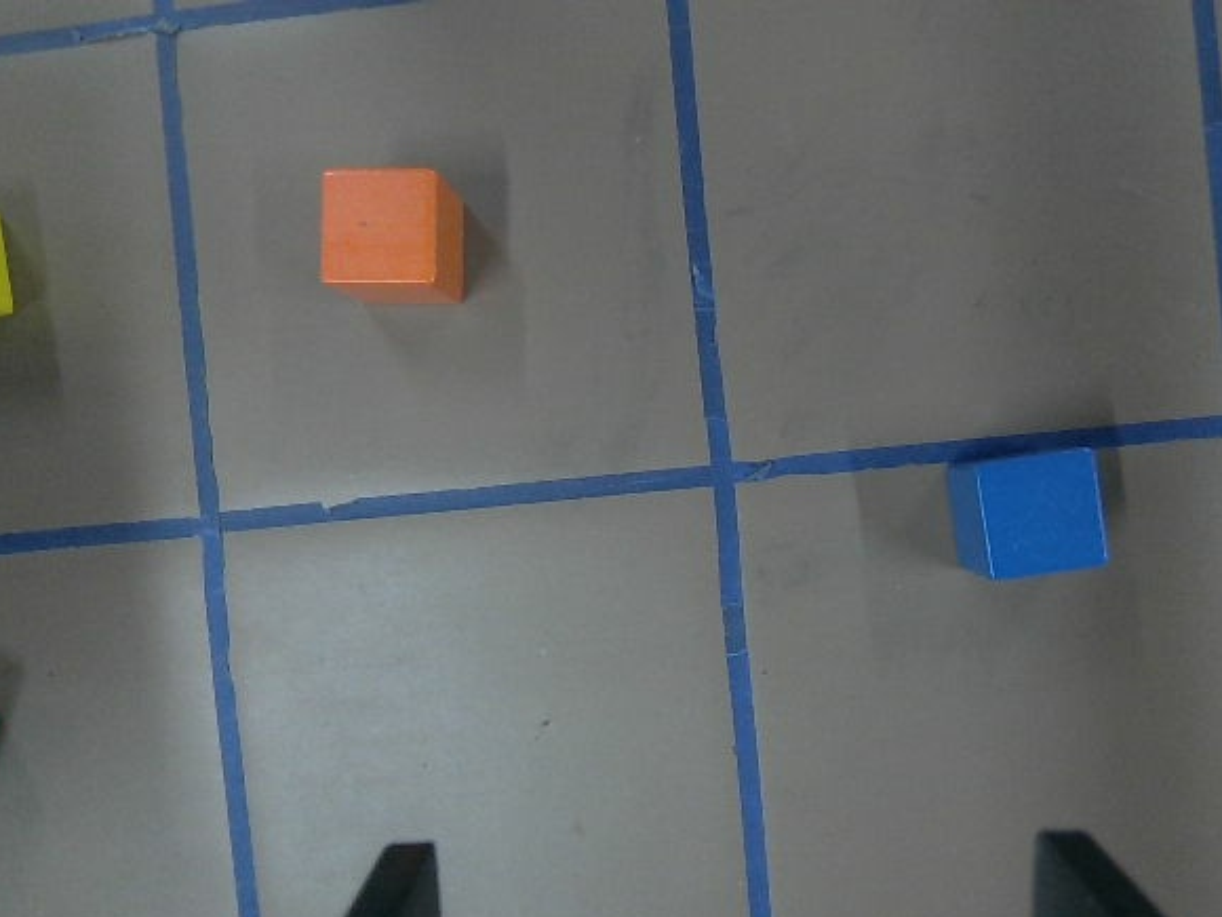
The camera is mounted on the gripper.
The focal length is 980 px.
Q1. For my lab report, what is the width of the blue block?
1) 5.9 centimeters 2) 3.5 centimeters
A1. 1

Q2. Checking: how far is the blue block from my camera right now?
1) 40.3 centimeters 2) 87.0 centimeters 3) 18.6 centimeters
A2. 1

